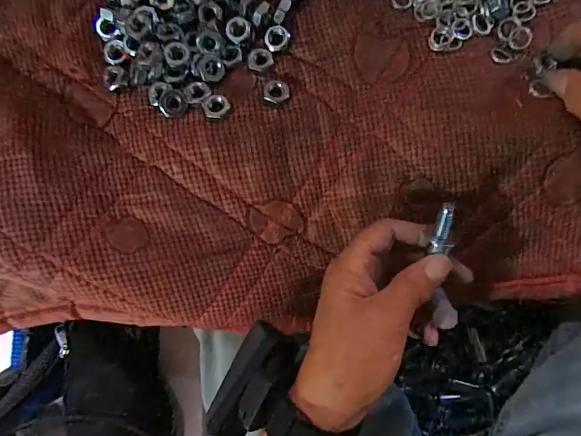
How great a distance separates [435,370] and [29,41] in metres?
0.43

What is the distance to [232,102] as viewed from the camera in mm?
269

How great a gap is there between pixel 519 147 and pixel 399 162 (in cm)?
7.3

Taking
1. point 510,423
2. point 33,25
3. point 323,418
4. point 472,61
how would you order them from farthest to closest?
point 510,423 > point 33,25 > point 472,61 > point 323,418

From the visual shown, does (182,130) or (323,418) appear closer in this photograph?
(323,418)

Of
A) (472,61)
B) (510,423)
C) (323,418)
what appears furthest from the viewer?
(510,423)

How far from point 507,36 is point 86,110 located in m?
0.28

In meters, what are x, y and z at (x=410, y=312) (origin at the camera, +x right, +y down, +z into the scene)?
(0.068, 0.054, 0.233)

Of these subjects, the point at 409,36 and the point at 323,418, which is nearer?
the point at 323,418

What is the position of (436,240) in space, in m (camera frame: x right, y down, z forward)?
(0.087, 0.014, 0.245)

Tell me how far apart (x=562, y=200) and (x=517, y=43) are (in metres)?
0.10

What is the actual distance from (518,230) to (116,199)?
26.7cm

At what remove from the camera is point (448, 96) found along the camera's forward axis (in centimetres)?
25.9

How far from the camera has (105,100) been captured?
0.28 metres

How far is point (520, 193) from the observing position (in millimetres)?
261

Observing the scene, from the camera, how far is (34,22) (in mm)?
288

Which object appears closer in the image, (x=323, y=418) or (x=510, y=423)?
(x=323, y=418)

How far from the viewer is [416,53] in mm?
263

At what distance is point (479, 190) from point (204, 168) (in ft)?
0.58

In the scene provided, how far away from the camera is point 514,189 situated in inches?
10.22

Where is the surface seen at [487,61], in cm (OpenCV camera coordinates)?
(12.5, -9.9, 25.8)

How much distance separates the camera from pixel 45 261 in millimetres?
258

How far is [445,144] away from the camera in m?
0.26
